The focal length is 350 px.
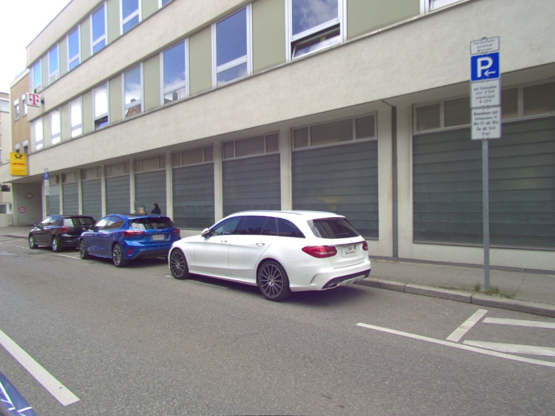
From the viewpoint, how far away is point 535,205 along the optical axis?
7263 millimetres

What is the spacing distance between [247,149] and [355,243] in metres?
7.61

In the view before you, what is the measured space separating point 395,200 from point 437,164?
50.8 inches

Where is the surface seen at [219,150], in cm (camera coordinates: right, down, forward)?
(-225, -217, 1334)

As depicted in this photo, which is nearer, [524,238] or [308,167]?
[524,238]

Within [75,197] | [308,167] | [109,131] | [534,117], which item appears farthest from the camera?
[75,197]

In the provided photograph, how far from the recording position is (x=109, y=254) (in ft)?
32.0

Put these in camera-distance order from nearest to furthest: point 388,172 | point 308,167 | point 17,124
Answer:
point 388,172
point 308,167
point 17,124

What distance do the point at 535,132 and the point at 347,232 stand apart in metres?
4.95

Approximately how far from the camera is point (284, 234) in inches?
219

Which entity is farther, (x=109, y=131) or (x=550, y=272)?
(x=109, y=131)

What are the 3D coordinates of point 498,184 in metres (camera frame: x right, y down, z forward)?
(4.81, -0.49, 7.63)

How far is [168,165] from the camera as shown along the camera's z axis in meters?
15.6

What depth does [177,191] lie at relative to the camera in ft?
50.0

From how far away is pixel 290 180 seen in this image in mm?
11161

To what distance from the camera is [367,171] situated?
9.54m

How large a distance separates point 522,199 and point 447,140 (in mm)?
1979

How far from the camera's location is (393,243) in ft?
29.7

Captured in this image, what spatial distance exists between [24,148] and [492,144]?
34934mm

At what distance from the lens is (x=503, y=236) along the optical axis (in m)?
7.62

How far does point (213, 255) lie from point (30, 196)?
3490cm

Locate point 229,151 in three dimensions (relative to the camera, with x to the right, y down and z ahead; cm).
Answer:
(-186, -214, 1338)

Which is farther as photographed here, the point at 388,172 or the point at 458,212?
the point at 388,172
